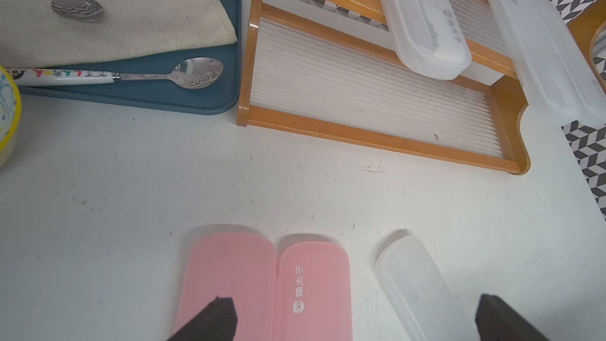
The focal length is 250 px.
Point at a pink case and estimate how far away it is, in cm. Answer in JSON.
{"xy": [289, 334], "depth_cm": 24.3}
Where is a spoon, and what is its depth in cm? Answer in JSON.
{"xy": [76, 7], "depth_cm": 25.8}
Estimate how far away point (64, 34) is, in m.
0.25
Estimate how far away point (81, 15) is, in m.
0.26
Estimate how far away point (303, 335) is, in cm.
24.6
